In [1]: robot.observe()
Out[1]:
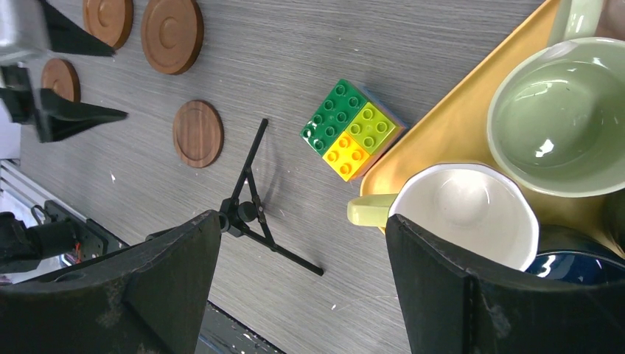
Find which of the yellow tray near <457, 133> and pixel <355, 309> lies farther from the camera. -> pixel <355, 309>
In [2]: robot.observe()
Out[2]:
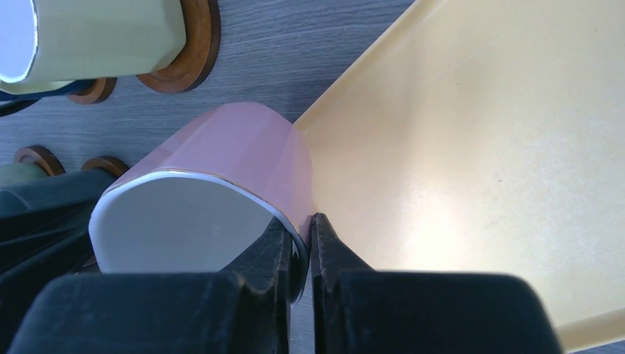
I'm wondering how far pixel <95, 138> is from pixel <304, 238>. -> approx. 34.8 cm
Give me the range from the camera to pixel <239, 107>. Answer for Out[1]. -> approx. 39.5 cm
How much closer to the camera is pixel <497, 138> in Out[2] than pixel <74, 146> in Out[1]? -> 39.3 cm
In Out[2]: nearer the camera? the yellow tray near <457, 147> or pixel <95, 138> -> the yellow tray near <457, 147>
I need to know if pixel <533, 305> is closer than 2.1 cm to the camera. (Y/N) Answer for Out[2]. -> N
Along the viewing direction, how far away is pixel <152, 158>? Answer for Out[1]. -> approx. 48.1 cm
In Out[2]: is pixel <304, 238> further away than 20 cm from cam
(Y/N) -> N
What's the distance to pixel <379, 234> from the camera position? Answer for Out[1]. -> approx. 33.1 cm
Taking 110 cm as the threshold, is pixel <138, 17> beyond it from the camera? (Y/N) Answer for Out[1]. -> N
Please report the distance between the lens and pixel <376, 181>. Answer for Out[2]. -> approx. 22.7 cm
